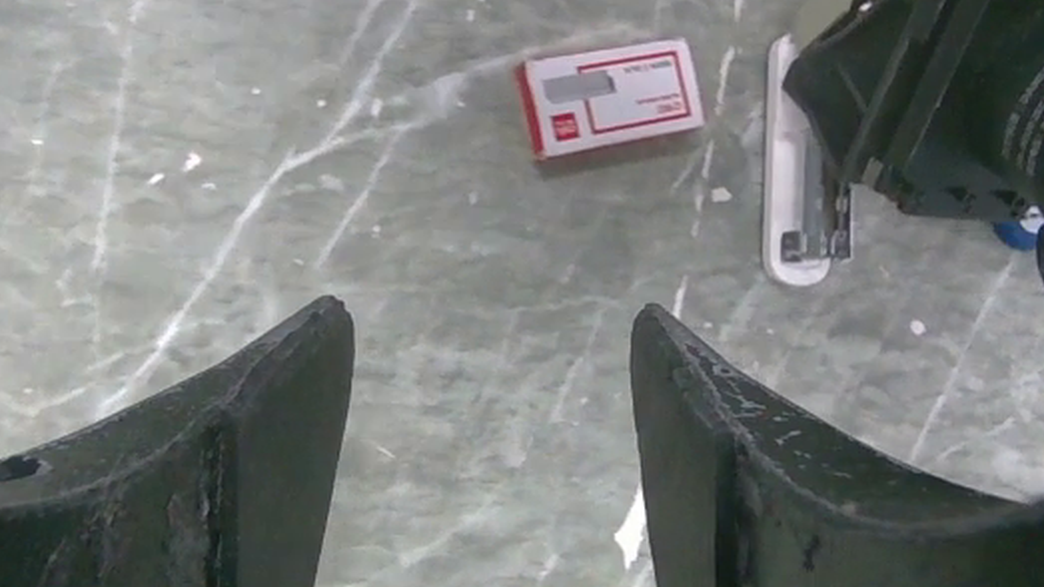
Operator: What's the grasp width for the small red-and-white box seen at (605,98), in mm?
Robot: About 36mm across.
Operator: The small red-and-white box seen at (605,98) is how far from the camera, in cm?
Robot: 33.0cm.
